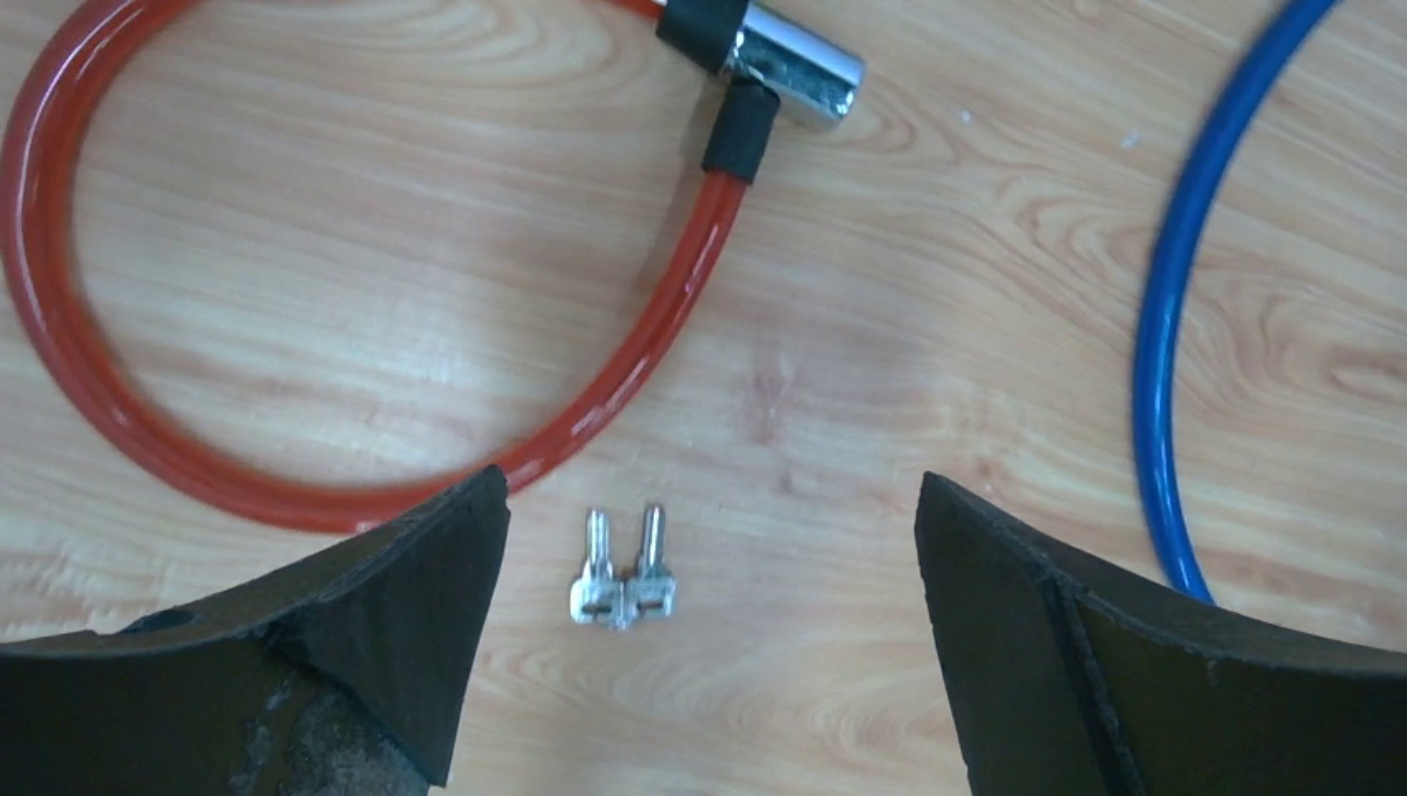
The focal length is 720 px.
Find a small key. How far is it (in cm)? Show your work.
Location: (603, 606)
Opposite edges: (603, 511), (603, 624)
Size in pixels = 624 - 511 = 113 px
Physical size: about 4.0 cm
Distance = focal length * physical size / size in pixels = 720 * 4.0 / 113 = 25.5 cm
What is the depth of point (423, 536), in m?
0.105
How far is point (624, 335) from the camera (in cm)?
23.6
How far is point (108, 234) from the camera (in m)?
0.203
